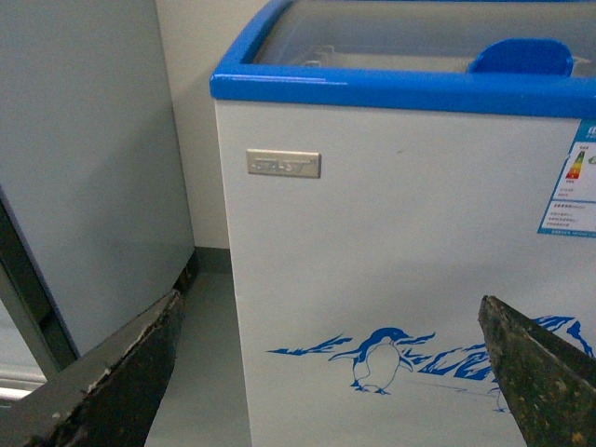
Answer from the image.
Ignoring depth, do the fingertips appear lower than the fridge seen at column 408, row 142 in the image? Yes.
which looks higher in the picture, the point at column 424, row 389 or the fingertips The fingertips.
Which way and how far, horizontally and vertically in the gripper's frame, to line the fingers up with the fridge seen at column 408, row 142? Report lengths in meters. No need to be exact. 0.09 m right, 0.03 m down.
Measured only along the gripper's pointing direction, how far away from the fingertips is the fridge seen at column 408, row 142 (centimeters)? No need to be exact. 24 cm.
